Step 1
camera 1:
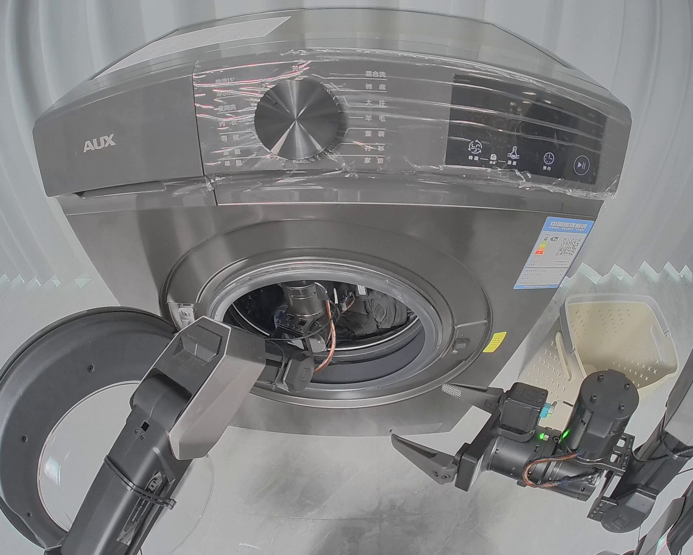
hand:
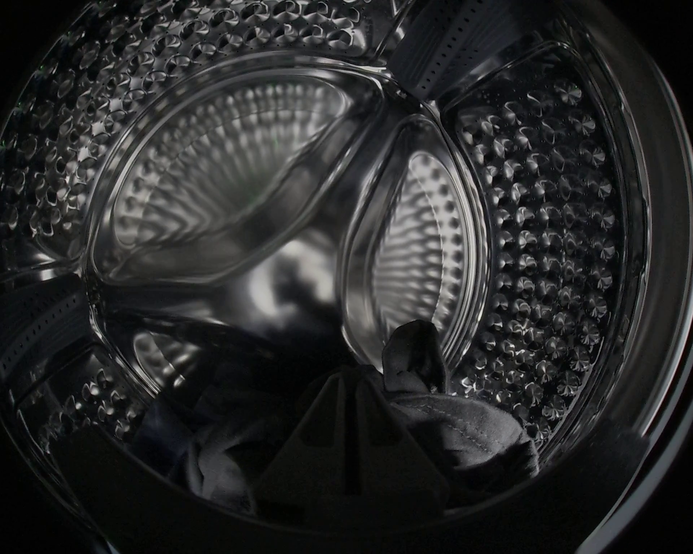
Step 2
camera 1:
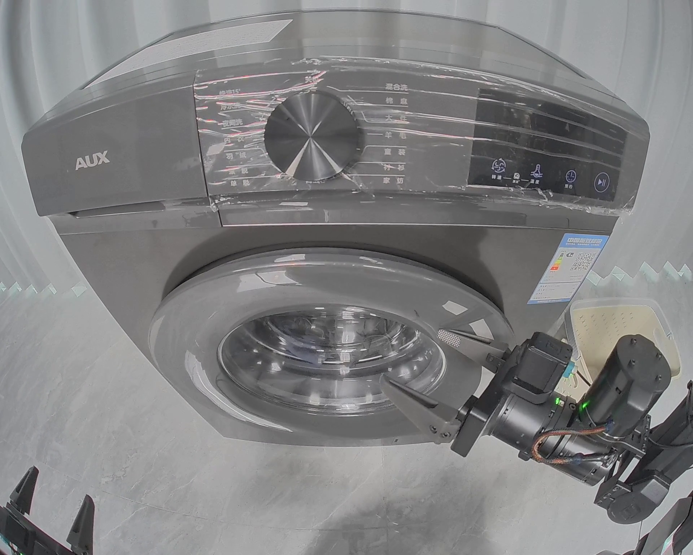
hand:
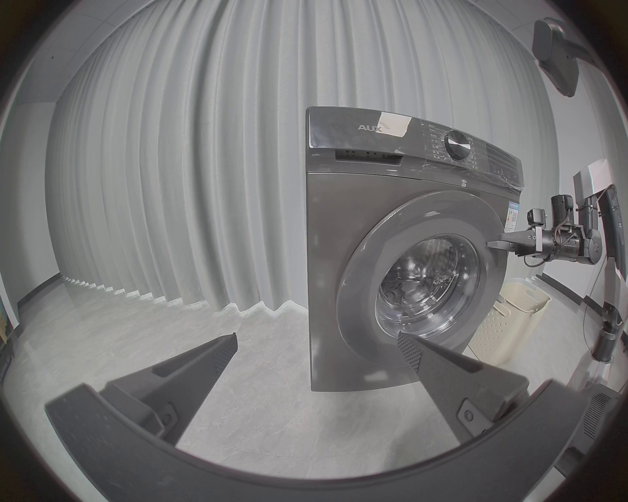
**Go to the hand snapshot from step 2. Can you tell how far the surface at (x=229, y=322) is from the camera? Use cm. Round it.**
88 cm

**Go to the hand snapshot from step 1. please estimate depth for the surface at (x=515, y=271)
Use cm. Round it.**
18 cm

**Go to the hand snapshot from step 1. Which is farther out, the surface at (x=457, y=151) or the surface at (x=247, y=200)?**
The surface at (x=457, y=151)

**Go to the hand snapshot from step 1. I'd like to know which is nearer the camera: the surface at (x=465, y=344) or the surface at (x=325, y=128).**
The surface at (x=325, y=128)

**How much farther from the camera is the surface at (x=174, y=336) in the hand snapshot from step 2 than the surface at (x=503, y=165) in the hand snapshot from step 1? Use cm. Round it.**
58 cm

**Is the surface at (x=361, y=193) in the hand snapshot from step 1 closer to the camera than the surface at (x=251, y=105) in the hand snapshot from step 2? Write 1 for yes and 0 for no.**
1

